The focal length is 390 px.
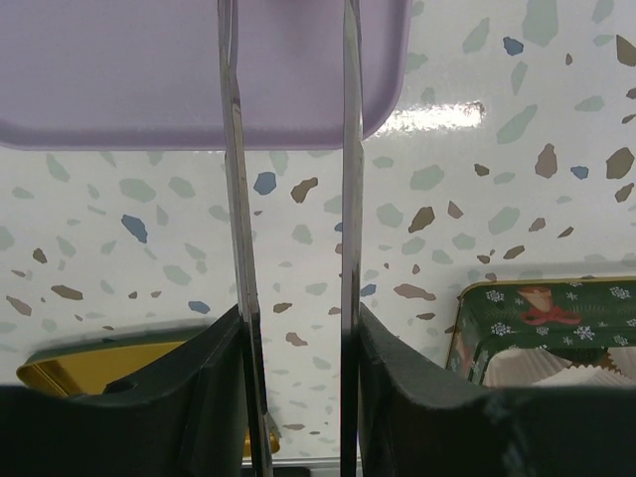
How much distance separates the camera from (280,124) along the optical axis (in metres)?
0.198

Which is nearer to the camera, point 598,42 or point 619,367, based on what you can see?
point 598,42

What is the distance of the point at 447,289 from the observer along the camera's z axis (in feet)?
0.878

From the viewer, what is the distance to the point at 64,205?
0.229 metres

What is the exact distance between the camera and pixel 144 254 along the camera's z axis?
0.824ft

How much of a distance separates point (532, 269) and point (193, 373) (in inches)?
9.58

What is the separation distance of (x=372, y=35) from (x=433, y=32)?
29 mm

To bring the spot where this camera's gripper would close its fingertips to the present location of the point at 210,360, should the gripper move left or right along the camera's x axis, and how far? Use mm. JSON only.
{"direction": "left", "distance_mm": 17}

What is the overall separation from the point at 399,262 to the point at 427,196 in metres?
0.051

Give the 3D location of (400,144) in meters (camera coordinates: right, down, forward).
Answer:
(0.041, -0.052, 0.207)

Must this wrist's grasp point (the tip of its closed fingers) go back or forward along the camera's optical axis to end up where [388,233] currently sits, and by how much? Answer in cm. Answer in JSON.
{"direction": "forward", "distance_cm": 9.2}

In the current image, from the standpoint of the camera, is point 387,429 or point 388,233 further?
point 388,233

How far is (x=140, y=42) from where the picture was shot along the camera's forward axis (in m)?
0.176

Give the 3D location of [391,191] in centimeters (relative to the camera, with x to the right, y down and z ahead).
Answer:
(3.8, -2.9, 22.3)

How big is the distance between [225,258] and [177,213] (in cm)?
4.2

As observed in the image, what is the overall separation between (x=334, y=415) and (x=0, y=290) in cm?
28.6

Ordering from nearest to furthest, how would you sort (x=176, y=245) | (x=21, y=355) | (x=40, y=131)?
(x=40, y=131) → (x=176, y=245) → (x=21, y=355)

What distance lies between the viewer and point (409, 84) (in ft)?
0.619

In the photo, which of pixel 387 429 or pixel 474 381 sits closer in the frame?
pixel 387 429

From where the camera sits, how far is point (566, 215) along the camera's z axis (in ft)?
0.760

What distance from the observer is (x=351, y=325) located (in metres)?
0.115

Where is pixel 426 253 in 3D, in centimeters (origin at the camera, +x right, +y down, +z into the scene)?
(6.6, 0.8, 24.9)

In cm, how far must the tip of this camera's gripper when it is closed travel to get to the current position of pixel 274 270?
11.3

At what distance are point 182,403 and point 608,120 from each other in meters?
0.235

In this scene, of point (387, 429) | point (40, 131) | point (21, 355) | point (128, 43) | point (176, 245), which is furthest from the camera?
point (21, 355)

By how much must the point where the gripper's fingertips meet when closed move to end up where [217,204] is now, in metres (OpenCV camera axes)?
(-0.055, -0.047, 0.081)

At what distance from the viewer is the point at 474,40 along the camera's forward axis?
177 mm
